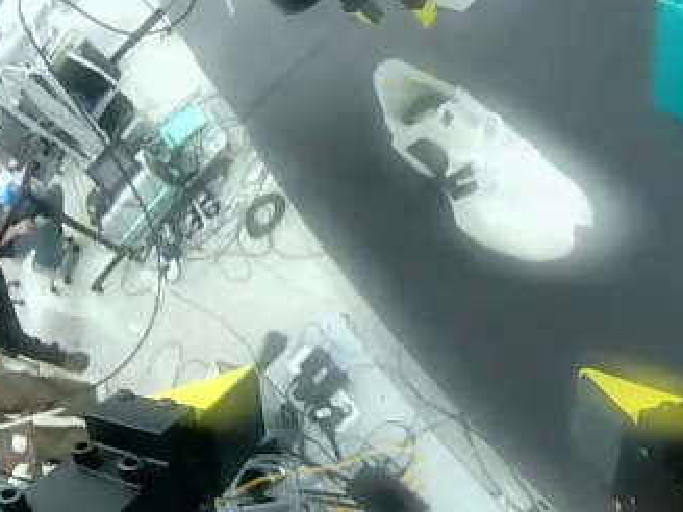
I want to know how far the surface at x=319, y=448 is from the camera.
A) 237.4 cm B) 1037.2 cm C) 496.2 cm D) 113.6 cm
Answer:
D
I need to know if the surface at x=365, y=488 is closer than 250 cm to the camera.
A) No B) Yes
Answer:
B
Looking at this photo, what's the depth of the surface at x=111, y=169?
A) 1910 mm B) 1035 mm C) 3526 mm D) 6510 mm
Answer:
A
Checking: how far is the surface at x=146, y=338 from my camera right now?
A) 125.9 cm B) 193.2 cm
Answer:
B
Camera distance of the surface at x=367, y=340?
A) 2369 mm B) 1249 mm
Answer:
B
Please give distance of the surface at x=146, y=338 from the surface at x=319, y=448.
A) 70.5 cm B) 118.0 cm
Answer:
B
